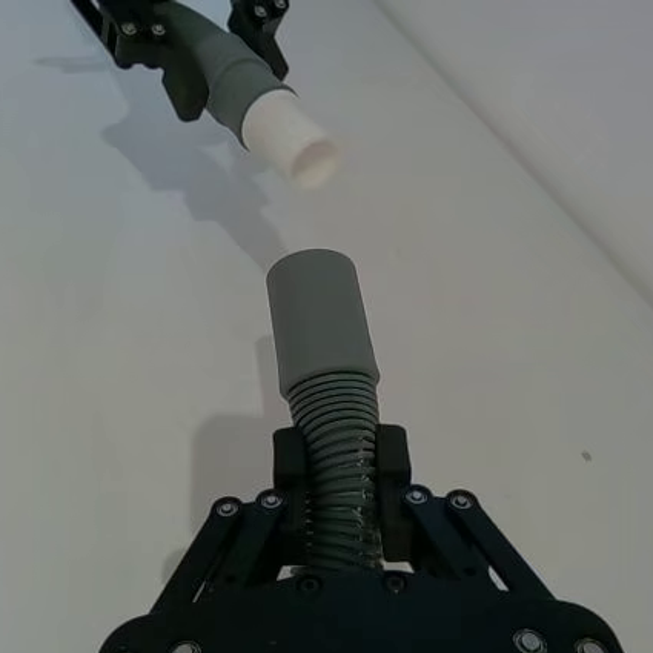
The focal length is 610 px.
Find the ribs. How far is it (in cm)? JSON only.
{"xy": [341, 440], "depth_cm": 16.3}
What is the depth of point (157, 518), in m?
0.244
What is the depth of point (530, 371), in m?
0.365
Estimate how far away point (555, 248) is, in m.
0.450
